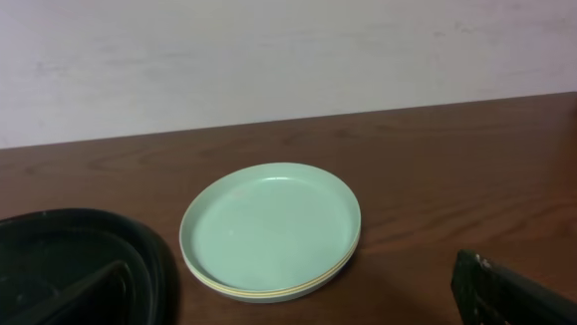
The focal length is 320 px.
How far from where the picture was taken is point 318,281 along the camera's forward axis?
263 millimetres

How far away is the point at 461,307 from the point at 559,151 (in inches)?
18.39

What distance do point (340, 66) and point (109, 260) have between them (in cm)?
44.0

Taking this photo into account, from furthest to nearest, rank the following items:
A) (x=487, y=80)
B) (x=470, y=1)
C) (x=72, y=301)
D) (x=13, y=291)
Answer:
1. (x=487, y=80)
2. (x=470, y=1)
3. (x=13, y=291)
4. (x=72, y=301)

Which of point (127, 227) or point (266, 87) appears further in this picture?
point (266, 87)

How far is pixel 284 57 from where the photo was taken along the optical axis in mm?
541

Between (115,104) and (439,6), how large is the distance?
57.2cm

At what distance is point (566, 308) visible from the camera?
6.2 centimetres

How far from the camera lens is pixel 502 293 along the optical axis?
0.245 ft

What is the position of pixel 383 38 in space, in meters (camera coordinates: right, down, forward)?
(0.153, -0.201, 0.526)

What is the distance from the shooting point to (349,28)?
1.699ft

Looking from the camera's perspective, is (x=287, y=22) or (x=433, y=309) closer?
(x=433, y=309)

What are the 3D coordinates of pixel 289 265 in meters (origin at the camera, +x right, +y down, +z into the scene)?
(0.001, 0.096, 0.301)

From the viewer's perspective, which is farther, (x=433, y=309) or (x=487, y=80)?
(x=487, y=80)

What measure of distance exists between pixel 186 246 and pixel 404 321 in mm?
203

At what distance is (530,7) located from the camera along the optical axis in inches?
19.87

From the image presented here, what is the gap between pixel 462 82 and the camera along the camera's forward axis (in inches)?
22.30

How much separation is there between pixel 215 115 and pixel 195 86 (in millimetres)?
62

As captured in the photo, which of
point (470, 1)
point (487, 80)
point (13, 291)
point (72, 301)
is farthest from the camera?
point (487, 80)

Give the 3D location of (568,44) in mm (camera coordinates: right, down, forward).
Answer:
(460, -194, 535)

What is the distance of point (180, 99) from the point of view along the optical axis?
578 millimetres

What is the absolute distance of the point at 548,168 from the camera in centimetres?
40.2

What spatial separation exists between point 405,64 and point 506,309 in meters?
0.536
